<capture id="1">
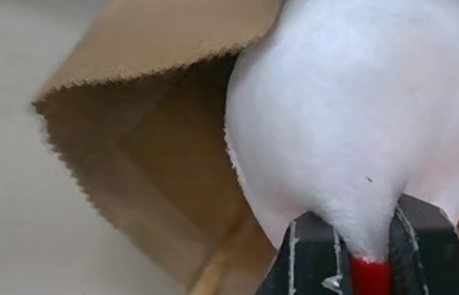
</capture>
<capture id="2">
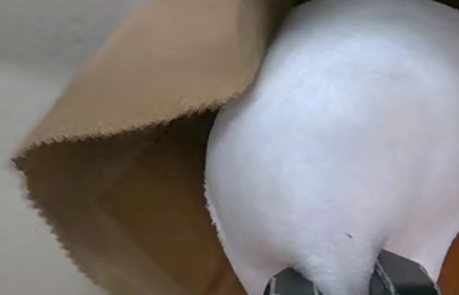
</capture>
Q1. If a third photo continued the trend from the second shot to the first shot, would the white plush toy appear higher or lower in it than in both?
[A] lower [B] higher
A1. [B] higher

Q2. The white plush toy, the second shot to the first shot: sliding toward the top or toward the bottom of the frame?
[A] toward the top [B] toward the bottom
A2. [A] toward the top

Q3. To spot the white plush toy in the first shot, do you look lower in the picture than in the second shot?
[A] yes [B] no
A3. [B] no

